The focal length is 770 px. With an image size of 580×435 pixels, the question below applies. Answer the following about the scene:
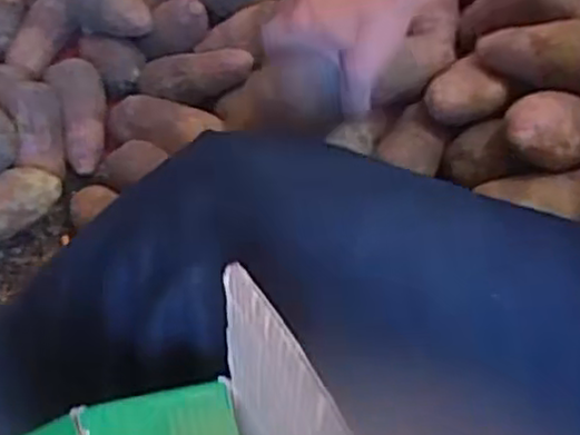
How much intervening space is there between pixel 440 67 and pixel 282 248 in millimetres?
587

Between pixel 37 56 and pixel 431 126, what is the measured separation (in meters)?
0.518

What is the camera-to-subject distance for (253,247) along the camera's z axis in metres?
0.347

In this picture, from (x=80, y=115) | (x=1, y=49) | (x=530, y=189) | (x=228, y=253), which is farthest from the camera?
(x=1, y=49)

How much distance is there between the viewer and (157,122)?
87.6 cm

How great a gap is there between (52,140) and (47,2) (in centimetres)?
25.9

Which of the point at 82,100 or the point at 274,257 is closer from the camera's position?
the point at 274,257

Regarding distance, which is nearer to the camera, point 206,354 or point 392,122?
point 206,354

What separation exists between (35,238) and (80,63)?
22.5 centimetres

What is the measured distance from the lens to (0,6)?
101.9 centimetres

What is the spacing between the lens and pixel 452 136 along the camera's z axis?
867mm

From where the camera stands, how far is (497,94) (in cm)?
85.0

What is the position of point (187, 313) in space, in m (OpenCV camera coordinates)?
(-0.047, 0.044, 0.351)

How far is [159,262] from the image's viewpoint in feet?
1.160

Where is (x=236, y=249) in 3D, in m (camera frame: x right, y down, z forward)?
(-0.024, 0.014, 0.346)

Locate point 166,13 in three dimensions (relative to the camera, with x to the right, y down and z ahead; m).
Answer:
(-0.149, -0.247, 0.911)

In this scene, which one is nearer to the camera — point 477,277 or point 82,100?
point 477,277

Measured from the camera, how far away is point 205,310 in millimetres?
349

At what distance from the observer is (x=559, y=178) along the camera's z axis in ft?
2.672

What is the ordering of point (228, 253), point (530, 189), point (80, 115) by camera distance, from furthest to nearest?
1. point (80, 115)
2. point (530, 189)
3. point (228, 253)

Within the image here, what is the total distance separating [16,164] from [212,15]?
1.066ft

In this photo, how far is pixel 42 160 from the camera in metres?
0.844
